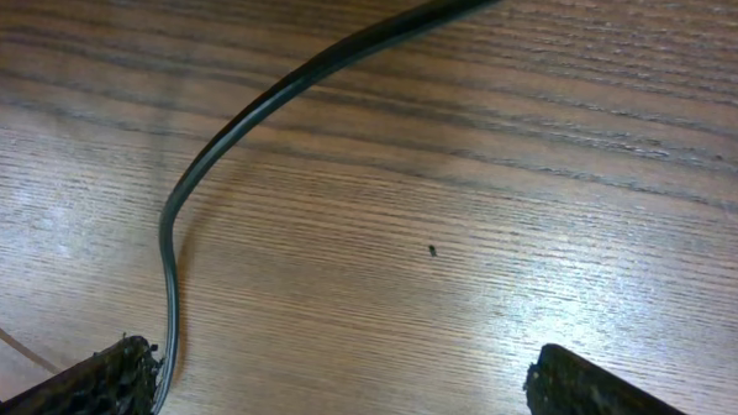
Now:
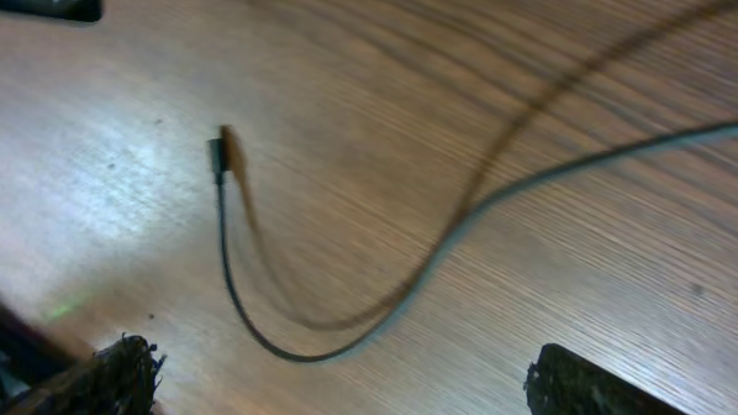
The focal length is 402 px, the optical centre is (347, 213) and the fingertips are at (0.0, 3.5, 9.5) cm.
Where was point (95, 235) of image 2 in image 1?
out of view
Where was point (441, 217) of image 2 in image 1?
[156, 259]
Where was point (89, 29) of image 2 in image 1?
out of view
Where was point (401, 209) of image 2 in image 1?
[110, 264]
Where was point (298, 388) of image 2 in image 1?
out of view
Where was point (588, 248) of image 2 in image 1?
[309, 244]
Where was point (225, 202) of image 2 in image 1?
out of view
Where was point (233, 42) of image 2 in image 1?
out of view
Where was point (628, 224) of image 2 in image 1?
[331, 204]
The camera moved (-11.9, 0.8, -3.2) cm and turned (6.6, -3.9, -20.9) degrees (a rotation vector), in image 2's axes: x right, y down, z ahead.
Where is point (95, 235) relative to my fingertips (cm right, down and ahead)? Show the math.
In image 1: out of view, so can't triangulate
Estimated depth ~ 28.3 cm
Right of the camera ~ -17.9 cm
Down from the camera ~ 1.5 cm
From the fingertips = (right, down, depth) - fingertips = (-17.9, 1.5, 28.3) - (0.0, 3.5, 9.5) = (-17.9, -2.0, 18.8) cm
Is that point where the fingertips would close? no
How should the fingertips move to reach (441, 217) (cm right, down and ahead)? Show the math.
In image 1: (156, 259)
Lens distortion: small
Corrected for the turn = (156, 259) rotated by (-6.6, 3.9, 20.9) degrees = (174, 238)
Parallax in x = 174 - 441 = -267 px
Pixels from centre = 174 - 347 = -173 px
Depth = (focal length * move right - pixels from centre * move ahead) / parallax = (402 * (-11.9) - (-173) * (-3.2)) / (-267) = (-4783.8 - 553.6) / (-267) = -5337.4 / (-267) = 20.0 cm
Right of the camera = (x - centre x) * depth / focal length = (441 - 347) * 20.0 / 402 = 4.7 cm
Down from the camera = (y - centre y) * depth / focal length = (217 - 213) * 20.0 / 402 = 0.2 cm
From the fingertips = (right, down, depth) - fingertips = (4.7, 0.2, 20.0) - (0.0, 3.5, 9.5) = (4.7, -3.3, 10.5) cm
Is that point where the fingertips would close? no
